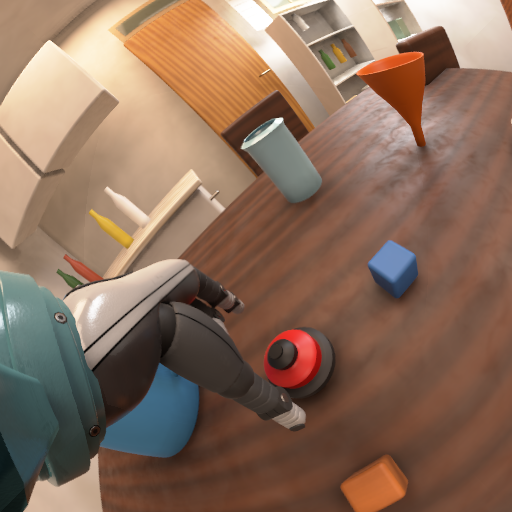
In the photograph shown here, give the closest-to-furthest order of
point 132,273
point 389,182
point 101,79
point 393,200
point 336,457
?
point 132,273, point 336,457, point 393,200, point 389,182, point 101,79

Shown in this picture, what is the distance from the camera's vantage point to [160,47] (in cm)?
105.4

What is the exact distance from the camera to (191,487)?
149 millimetres

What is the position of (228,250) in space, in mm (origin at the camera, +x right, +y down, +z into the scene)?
(-53, -11, 423)

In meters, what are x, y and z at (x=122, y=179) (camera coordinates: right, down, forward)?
(-1.200, -0.688, 1.638)

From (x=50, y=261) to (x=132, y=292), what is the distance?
2.28 m

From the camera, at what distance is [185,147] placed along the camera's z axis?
171.8cm

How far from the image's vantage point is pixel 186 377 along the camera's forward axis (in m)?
0.08

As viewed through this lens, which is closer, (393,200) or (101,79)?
(393,200)

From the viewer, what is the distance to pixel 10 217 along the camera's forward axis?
0.78 m

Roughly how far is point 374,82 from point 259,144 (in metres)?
0.19

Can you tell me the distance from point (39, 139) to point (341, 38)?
261.0 centimetres

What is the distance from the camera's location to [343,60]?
4.088ft

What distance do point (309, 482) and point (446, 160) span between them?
0.39 m

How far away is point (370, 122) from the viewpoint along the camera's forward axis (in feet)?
1.23

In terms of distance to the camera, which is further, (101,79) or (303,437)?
(101,79)

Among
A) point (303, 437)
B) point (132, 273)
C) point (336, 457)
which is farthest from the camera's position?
point (303, 437)

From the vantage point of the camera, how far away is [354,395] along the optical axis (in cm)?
14.2

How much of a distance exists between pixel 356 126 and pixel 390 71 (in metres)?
0.27

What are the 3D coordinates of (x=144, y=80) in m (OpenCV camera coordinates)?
(-0.963, -1.515, 1.291)

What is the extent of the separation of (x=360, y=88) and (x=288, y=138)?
2.26 m

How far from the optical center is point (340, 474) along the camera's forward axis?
0.10 m

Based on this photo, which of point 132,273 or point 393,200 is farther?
point 393,200
